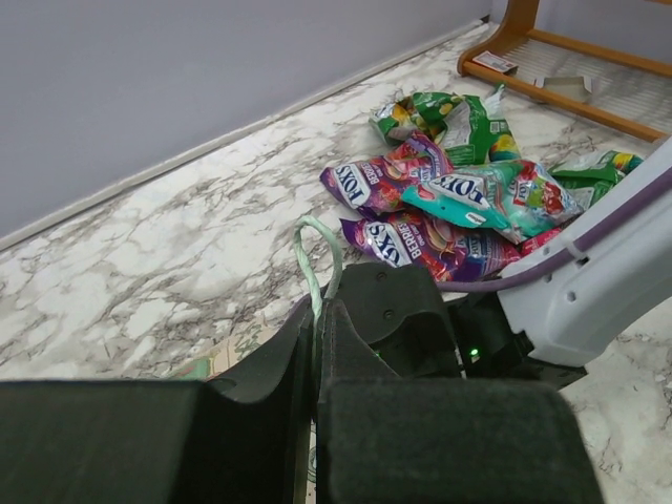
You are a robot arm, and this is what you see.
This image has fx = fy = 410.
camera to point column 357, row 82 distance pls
0.759 meters
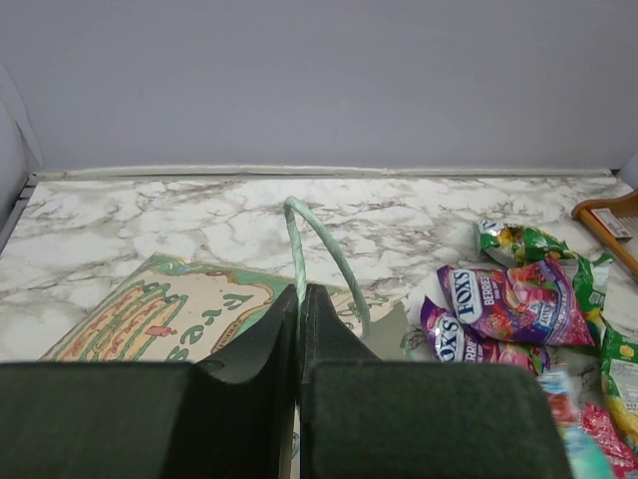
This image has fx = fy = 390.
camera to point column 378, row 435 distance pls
0.030 meters
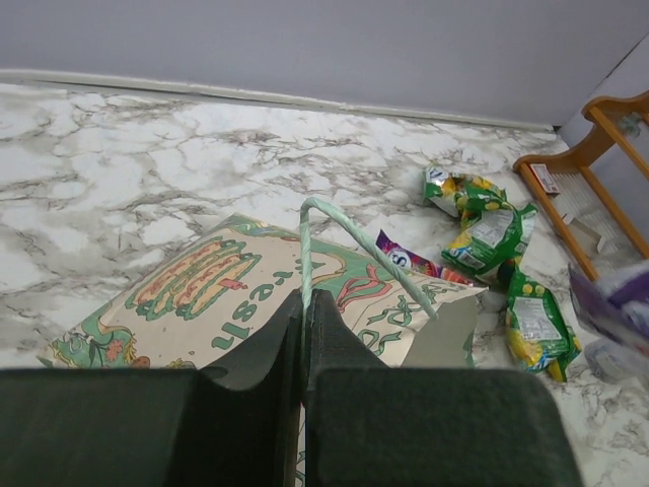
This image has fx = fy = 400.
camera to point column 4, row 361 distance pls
0.356 meters
